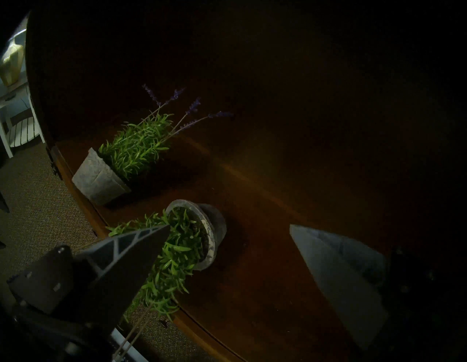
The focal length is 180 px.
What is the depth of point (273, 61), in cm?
26.4
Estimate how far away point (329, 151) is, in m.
0.285
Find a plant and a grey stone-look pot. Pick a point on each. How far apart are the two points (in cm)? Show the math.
Plant: pixel (182, 250), depth ≈ 18.5 cm
Grey stone-look pot: pixel (94, 179), depth ≈ 24.6 cm
Offset across the image ≈ 17.1 cm
Depth offset = 24.6 - 18.5 = 6.1 cm
Straight-line distance = √(offset across the image² + depth offset²) = √(17.1² + 6.1²) = 18.2 cm
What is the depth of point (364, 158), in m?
0.255
